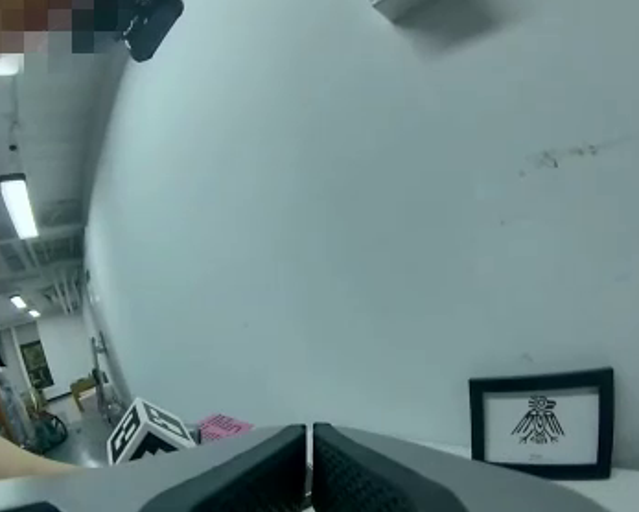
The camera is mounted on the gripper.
Compute the depth of the spot at (367, 361) in camera coordinates. In inches, please. Roughly is fine. Answer: approximately 15 in
Compute the depth of the spot at (142, 91) in camera coordinates. In inches, please. Roughly is fine. Answer: approximately 33 in
Compute the depth of the spot at (188, 264) in camera coordinates. In inches, please. Roughly is fine. Answer: approximately 29 in
Compute the depth of the spot at (76, 255) in camera coordinates. In inches, please. Roughly is fine. Answer: approximately 118 in
Compute the depth of the spot at (453, 194) in camera coordinates. In inches, please. Roughly is fine. Answer: approximately 11 in
